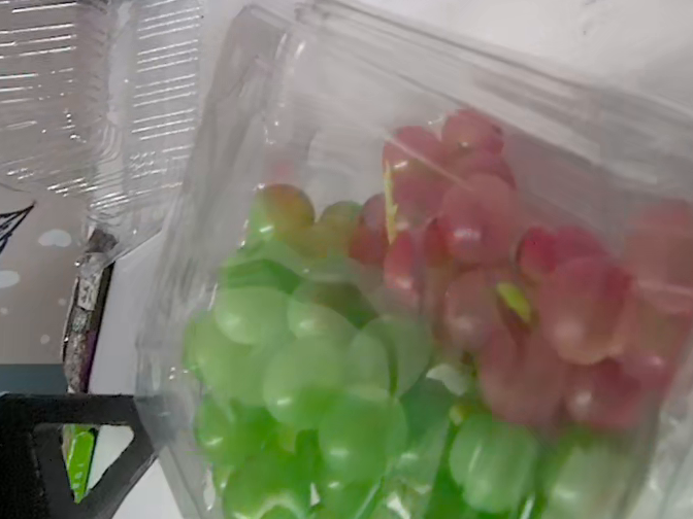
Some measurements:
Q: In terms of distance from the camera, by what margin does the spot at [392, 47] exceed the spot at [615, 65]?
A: 3.8 in.
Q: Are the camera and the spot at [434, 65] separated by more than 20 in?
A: No.
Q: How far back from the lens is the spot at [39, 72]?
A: 14.9 in.
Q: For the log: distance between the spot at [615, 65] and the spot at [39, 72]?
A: 12.0 in.
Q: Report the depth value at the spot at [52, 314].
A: 29.6 in.
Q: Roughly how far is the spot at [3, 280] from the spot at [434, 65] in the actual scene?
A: 23.8 in.
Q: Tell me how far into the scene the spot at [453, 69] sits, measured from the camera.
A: 9.1 in.
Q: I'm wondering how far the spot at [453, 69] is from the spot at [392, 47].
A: 1.7 in.
